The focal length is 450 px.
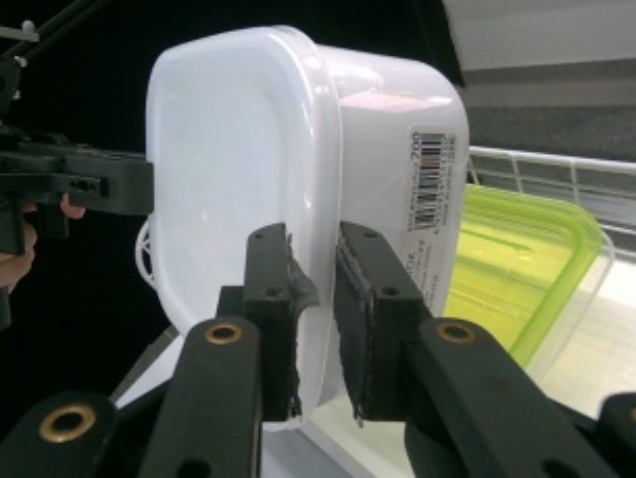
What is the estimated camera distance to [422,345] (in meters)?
0.07

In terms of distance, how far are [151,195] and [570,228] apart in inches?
7.08

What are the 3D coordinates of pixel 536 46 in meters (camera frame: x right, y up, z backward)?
(0.705, 0.623, -1.533)

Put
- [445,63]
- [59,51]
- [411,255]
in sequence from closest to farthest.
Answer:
[411,255] < [59,51] < [445,63]

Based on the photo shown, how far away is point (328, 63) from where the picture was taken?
4.70 inches

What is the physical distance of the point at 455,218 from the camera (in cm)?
16.4

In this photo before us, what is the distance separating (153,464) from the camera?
0.04 metres

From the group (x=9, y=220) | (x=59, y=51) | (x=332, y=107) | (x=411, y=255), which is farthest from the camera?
(x=59, y=51)

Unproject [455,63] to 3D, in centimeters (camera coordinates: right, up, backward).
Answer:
(51.1, 65.7, -174.6)

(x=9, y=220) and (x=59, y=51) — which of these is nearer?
(x=9, y=220)

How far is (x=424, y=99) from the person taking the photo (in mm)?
142

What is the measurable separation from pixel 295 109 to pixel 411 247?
0.06 metres

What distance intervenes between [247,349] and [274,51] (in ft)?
0.28

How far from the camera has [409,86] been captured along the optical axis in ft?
0.46

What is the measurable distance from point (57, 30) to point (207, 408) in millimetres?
1115

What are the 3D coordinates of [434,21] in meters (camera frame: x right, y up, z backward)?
(0.356, 0.669, -1.427)

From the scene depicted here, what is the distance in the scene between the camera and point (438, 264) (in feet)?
0.54

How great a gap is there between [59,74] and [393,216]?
108.3cm

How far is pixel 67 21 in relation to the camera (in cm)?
91.6

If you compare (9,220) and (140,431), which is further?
(9,220)

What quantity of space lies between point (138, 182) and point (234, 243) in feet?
0.21

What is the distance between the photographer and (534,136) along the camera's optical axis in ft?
5.18

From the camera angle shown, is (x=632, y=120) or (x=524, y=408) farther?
(x=632, y=120)
